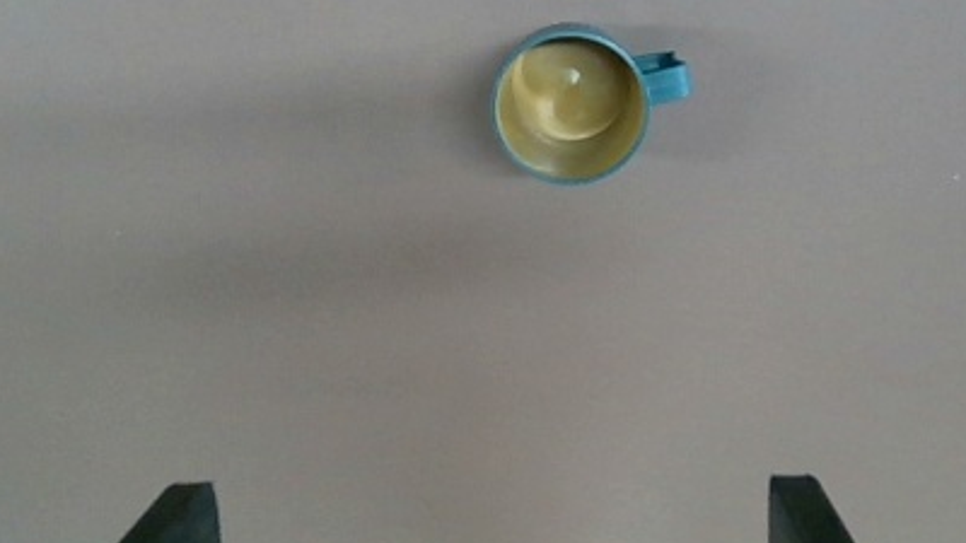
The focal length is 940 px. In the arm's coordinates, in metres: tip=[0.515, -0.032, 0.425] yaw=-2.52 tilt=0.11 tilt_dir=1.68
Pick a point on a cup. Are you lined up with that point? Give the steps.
Cup: at (575, 97)
Spot straight below the gripper: (567, 110)
Offset right in the image ≈ 0.005 m
Offset up in the image ≈ 0.007 m
Image right, in the arm's axes = (cos(yaw), sin(yaw)) = (cos(-2.52), sin(-2.52)) = (-0.813, -0.582)
Image up, in the arm's axes = (-sin(yaw), cos(yaw)) = (0.582, -0.813)
Move = offset right · image right + offset up · image up = 0.005 · (-0.813, -0.582) + 0.007 · (0.582, -0.813) = (0.000, -0.009) m
Goal = tip + move = (0.515, -0.032) + (0.000, -0.009) = (0.515, -0.041) m
Length of the move = √(0.000² + (-0.009)²) = 0.009 m
Lined up (within 0.02 m)? 0.009 < 0.02, so yes
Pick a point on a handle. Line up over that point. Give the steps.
Handle: at (665, 73)
Spot straight below the gripper: (567, 110)
Offset right in the image ≈ 0.057 m
Offset up in the image ≈ 0.027 m
Image right, in the arm's axes = (cos(yaw), sin(yaw)) = (cos(-2.52), sin(-2.52)) = (-0.813, -0.582)
Image up, in the arm's axes = (-sin(yaw), cos(yaw)) = (0.582, -0.813)
Move = offset right · image right + offset up · image up = 0.057 · (-0.813, -0.582) + 0.027 · (0.582, -0.813) = (-0.031, -0.055) m
Goal = tip + move = (0.515, -0.032) + (-0.031, -0.055) = (0.484, -0.087) m
Length of the move = √((-0.031)² + (-0.055)²) = 0.063 m
Already lined up (within 0.02 m)? 0.063 ≥ 0.02, so no
